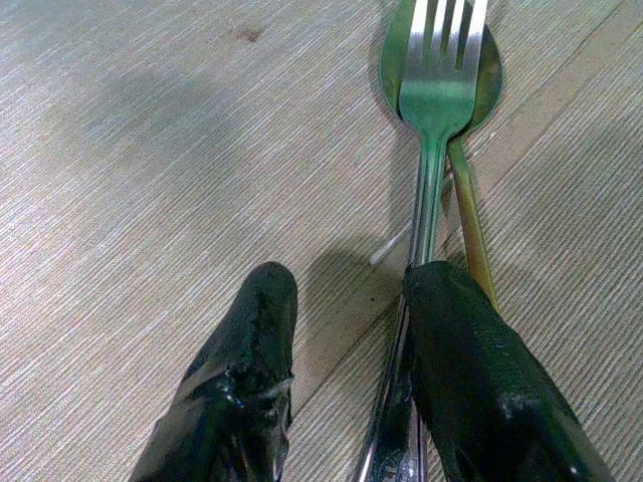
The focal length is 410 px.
How far away does the surface at [141, 214] sit from the point where this was shot, in centimeters? A rough figure will do. Just the number. 13
Looking at this photo, what's the depth of the surface at [165, 87], in centimeters? A rough figure will do. Just the number. 15
what depth is the surface at [40, 422] at
In centimeters, please. A rough figure will do. Just the number. 11
Tell me the distance from the camera to the surface at [435, 26]. In centimeters, please. A rough figure will do. Just the number. 13
